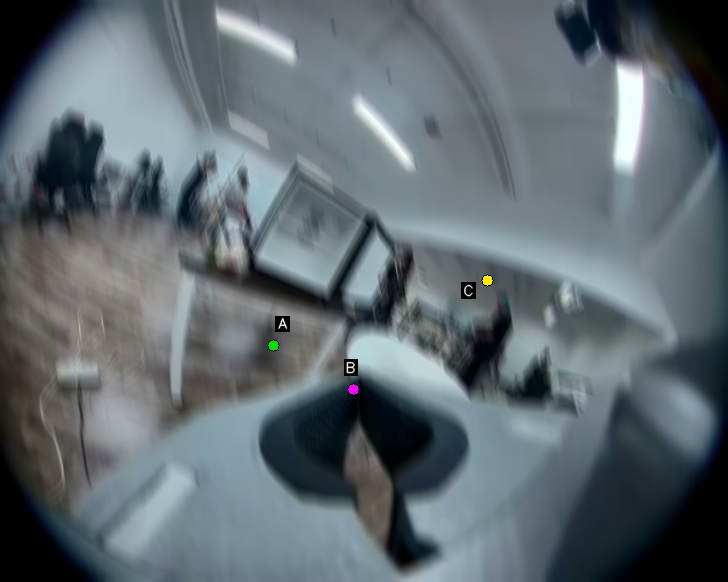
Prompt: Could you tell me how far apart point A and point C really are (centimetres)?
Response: It's about 526 cm.

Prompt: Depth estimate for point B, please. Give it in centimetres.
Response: It's roughly 10 cm from the lens.

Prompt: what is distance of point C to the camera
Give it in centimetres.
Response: 430 cm, roughly.

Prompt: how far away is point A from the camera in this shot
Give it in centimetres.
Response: Somewhere near 151 cm.

